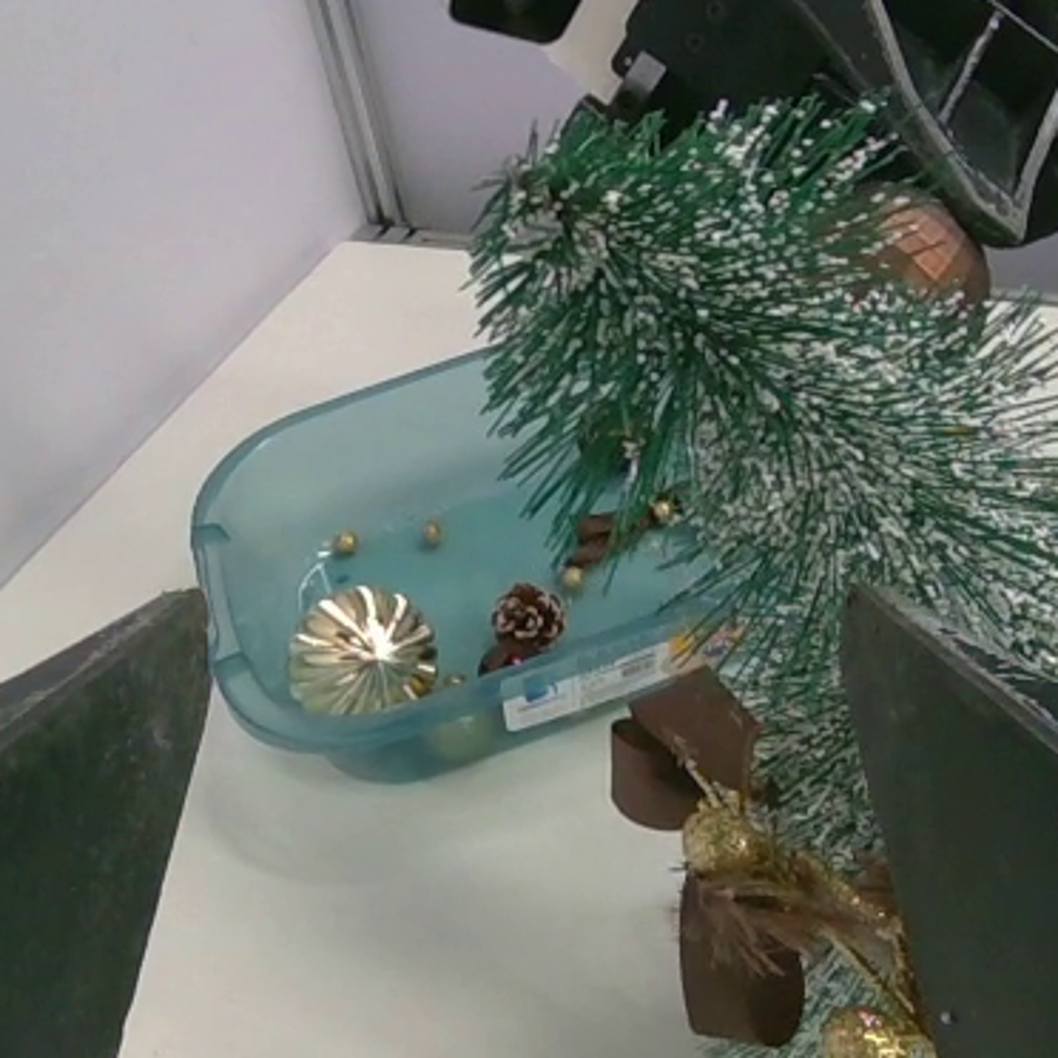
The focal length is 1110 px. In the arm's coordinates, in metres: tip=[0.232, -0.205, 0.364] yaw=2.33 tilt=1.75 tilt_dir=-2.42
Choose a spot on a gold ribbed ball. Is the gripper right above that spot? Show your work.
Gold ribbed ball: at (871, 1048)
Spot straight below the gripper: below the image
Error right in the image ≈ 0.044 m
Error up in the image ≈ -0.019 m (measured parallel to the ground, though from here the point appears above the landing spot)
Image right, in the arm's axes = (cos(yaw), sin(yaw)) = (cos(2.33), sin(2.33)) = (-0.688, 0.725)
Image up, in the arm's axes = (-sin(yaw), cos(yaw)) = (-0.725, -0.688)
Move = error right * image right + error up * image up = 0.044 * (-0.688, 0.725) + (-0.019) * (-0.725, -0.688) = (-0.016, 0.045) m
Goal = tip + move = (0.232, -0.205) + (-0.016, 0.045) = (0.216, -0.160) m
Length of the move = sqrt((-0.016)^2 + 0.045^2) = 0.048 m
Lined up (within 0.02 m)? 0.048 >= 0.02, so no
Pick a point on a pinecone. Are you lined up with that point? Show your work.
Pinecone: at (530, 615)
Spot straight below the gripper: below the image
Error right in the image ≈ -0.056 m
Error up in the image ≈ 0.303 m
Image right, in the arm's axes = (cos(yaw), sin(yaw)) = (cos(2.33), sin(2.33)) = (-0.688, 0.725)
Image up, in the arm's axes = (-sin(yaw), cos(yaw)) = (-0.725, -0.688)
Move = error right * image right + error up * image up = -0.056 * (-0.688, 0.725) + 0.303 * (-0.725, -0.688) = (-0.181, -0.249) m
Goal = tip + move = (0.232, -0.205) + (-0.181, -0.249) = (0.051, -0.454) m
Length of the move = sqrt((-0.181)^2 + (-0.249)^2) = 0.308 m
Lined up (within 0.02 m)? 0.308 >= 0.02, so no
